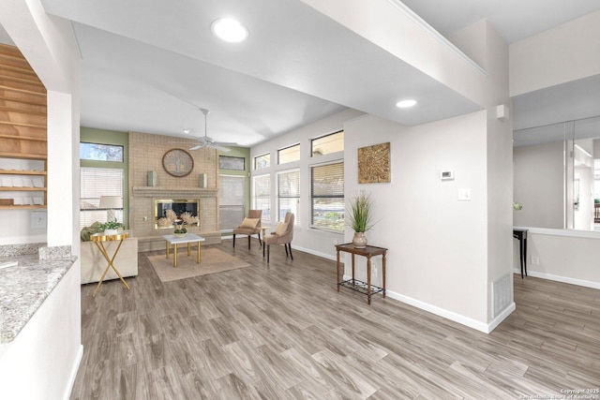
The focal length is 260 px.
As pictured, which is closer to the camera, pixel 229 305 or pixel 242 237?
pixel 229 305

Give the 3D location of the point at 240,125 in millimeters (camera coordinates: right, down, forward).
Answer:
(-1298, -1635, 5711)

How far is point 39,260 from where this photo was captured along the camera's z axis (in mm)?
1678

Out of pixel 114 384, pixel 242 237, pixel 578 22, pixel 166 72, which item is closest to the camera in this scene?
pixel 114 384

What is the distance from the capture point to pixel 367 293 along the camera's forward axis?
312 centimetres

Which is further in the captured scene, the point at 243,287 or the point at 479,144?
the point at 243,287

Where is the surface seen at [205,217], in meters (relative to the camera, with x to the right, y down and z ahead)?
(-2.61, 0.49, 7.27)

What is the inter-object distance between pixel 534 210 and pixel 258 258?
16.2 feet

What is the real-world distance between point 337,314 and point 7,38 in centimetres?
345

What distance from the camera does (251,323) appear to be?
2645mm

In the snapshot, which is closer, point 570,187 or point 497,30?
point 497,30

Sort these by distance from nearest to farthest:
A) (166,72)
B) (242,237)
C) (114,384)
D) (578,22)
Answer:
(114,384), (578,22), (166,72), (242,237)

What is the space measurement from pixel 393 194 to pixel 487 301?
145 cm

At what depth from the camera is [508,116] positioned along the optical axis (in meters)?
2.86

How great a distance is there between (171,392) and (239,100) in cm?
386

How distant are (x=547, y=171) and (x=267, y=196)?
19.6ft

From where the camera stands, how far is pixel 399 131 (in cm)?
322

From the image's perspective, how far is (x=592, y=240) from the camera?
3627 mm

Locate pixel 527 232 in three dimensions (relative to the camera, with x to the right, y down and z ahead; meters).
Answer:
(3.67, 0.53, 4.23)

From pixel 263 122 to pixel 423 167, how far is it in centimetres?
358

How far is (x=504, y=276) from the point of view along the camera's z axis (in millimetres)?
2830

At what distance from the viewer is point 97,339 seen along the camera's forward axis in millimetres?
2332

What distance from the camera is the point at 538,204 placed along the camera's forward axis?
167 inches
